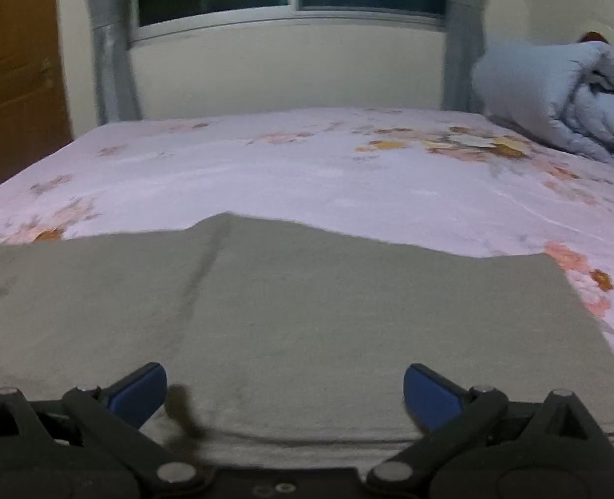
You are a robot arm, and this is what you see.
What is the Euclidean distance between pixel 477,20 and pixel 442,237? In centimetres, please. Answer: 168.7
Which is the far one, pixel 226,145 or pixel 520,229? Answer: pixel 226,145
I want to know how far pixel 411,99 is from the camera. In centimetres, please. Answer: 165.9
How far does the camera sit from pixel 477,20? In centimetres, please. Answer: 139.0
